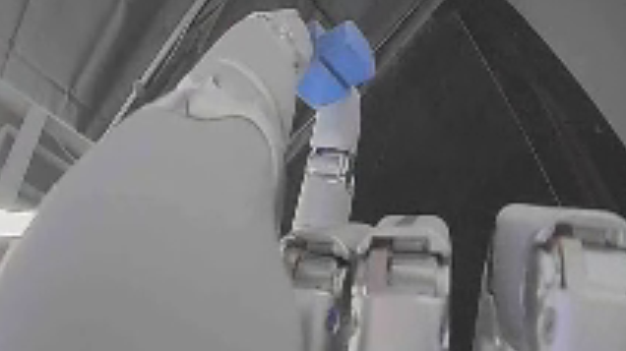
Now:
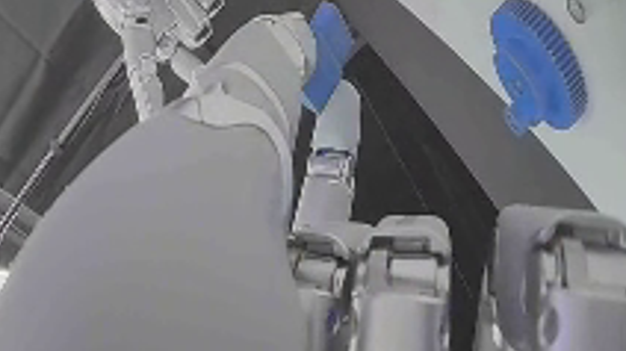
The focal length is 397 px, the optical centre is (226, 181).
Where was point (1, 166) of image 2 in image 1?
[83, 113]
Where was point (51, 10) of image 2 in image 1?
out of view
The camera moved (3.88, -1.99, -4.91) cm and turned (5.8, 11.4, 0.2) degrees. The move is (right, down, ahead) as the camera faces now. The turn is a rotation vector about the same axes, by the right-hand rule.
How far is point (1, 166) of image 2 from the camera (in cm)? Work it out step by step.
Match in image 1: (83, 113)
Lens distortion: too large to triangulate
Depth ~ 123.4 cm
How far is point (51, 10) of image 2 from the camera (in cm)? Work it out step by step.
Match in image 1: out of view, so can't triangulate
Depth ~ 98.3 cm
